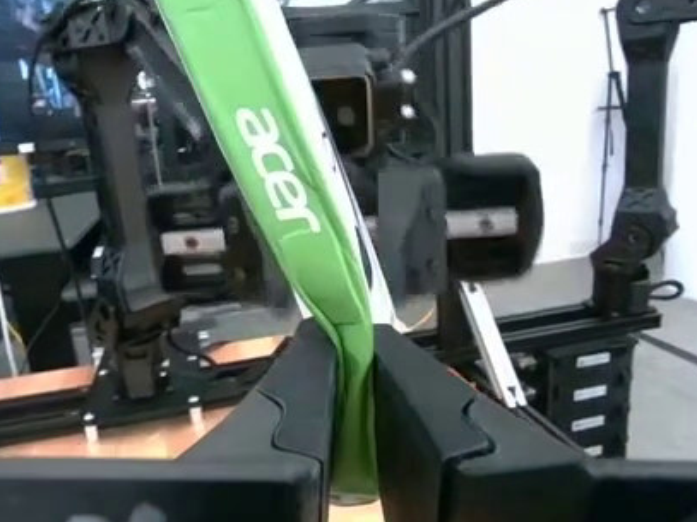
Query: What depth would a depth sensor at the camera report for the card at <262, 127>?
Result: 82 millimetres.
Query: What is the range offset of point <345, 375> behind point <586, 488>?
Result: 42 millimetres.
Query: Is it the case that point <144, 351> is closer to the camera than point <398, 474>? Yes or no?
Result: No.
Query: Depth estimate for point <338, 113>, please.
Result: 271 millimetres.
